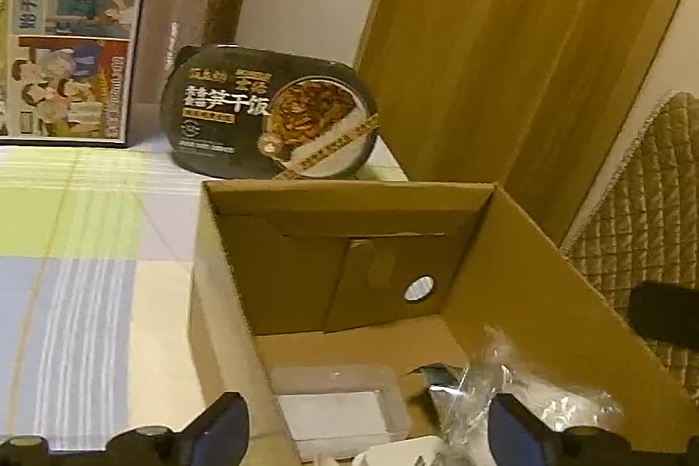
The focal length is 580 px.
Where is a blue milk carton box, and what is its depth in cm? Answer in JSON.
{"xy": [4, 19], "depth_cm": 41.3}
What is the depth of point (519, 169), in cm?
89.9
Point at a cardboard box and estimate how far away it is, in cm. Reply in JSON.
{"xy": [302, 272], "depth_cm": 38.1}
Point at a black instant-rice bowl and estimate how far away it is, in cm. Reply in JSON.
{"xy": [241, 114], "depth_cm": 52.8}
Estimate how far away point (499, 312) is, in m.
0.417
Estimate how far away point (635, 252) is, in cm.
81.3
